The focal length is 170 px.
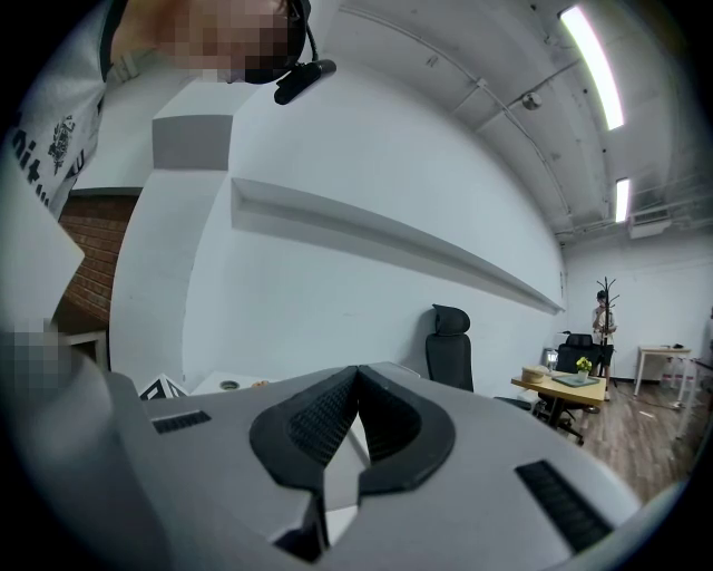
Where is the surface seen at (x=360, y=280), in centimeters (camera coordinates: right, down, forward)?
(1.1, -1.8, 80.8)

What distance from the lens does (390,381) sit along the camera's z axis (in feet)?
0.275

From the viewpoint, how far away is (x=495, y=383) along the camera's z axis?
123.0 centimetres

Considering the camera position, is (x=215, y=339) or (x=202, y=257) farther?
(x=215, y=339)

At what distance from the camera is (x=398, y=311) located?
2.856 ft

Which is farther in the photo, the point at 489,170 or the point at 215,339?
the point at 489,170

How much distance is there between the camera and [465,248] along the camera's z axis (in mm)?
884

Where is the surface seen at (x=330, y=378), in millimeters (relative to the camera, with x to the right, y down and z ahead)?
(-16, 55, 89)

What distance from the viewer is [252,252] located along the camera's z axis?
2.109ft

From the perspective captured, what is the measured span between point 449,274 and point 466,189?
0.637 m

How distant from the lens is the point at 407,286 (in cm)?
90.2

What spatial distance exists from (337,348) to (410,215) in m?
0.712

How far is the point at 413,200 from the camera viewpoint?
0.773m

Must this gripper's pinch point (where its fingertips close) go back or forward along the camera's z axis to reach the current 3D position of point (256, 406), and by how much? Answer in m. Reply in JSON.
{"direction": "back", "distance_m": 0.050}

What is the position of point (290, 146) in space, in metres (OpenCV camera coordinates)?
(-0.291, -0.590, 0.574)

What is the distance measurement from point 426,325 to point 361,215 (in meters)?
0.700

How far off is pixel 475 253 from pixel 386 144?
829 mm

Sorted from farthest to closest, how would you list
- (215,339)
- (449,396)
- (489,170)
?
1. (489,170)
2. (215,339)
3. (449,396)

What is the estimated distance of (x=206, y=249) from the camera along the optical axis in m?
0.465

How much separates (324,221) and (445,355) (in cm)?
89.7

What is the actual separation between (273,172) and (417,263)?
0.842 metres

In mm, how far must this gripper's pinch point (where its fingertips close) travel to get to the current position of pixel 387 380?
31

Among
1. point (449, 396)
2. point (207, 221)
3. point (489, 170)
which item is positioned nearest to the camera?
point (449, 396)

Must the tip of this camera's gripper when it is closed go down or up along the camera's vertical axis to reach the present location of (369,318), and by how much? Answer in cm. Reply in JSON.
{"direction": "down", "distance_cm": 11.3}

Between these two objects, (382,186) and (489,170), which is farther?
(489,170)

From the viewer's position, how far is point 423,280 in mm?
950

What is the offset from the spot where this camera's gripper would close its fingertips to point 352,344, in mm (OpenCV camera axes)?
(-19, 229, 660)
